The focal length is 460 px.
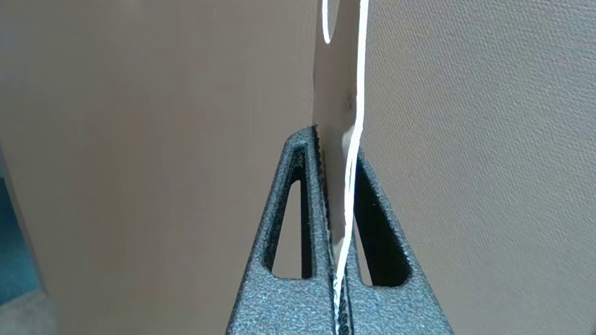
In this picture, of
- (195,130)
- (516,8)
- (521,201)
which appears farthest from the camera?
(195,130)

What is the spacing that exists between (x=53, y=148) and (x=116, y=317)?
0.276 m

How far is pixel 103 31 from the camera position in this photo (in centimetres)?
40.5

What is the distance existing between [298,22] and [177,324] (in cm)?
41.7

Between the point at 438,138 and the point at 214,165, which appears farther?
the point at 214,165

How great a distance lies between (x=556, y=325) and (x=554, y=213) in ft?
0.199

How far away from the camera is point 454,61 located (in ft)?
0.692

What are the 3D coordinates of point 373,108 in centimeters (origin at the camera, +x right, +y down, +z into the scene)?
(4.0, -3.2, 24.9)

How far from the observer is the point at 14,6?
520 mm

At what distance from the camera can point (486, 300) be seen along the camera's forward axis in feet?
0.810

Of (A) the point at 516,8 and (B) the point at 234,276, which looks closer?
(A) the point at 516,8

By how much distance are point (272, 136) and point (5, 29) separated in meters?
0.466

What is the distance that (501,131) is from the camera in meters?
0.209

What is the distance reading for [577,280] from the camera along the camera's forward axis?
21.1 cm

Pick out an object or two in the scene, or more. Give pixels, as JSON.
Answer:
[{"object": "sign", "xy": [342, 89]}]

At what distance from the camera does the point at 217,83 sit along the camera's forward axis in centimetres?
32.6

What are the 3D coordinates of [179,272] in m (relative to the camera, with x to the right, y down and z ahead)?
(-0.128, 0.113, 0.484)

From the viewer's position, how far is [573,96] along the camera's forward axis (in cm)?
18.5
